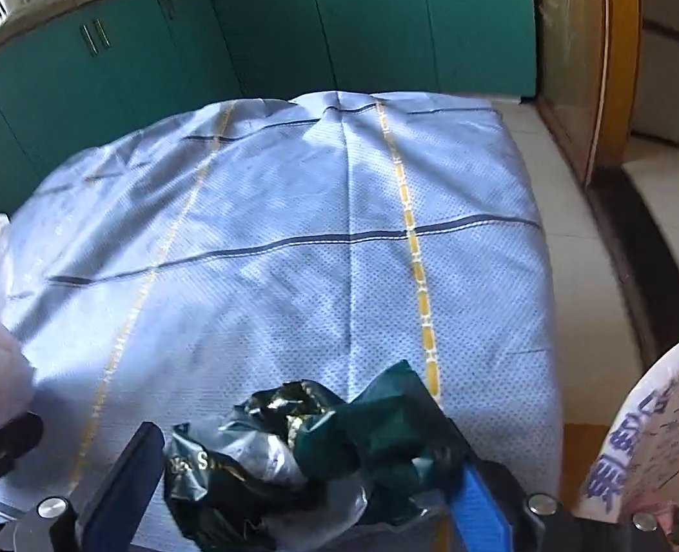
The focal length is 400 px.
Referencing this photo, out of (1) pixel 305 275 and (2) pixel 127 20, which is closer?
(1) pixel 305 275

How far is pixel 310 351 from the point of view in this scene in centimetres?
16.8

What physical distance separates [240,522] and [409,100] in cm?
35.5

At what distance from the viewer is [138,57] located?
0.97 m

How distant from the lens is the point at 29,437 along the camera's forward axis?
0.398ft

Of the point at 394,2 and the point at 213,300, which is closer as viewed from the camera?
the point at 213,300

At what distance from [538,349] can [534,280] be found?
0.131 ft

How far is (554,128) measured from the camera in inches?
48.72

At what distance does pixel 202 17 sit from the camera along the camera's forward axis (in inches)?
49.55

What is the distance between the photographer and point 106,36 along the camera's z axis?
2.713 ft

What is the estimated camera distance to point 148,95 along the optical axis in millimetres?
1039

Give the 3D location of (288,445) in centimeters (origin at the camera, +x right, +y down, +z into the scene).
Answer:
(-1.3, 4.3, 9.4)

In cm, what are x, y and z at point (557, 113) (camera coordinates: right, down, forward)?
(80.0, -61.0, 120.6)

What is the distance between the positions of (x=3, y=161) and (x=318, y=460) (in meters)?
0.90

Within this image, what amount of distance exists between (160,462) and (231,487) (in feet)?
0.09

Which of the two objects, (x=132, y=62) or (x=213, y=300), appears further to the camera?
(x=132, y=62)

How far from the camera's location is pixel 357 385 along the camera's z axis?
0.499 feet

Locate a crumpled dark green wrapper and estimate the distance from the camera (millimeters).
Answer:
(306,470), 91 millimeters
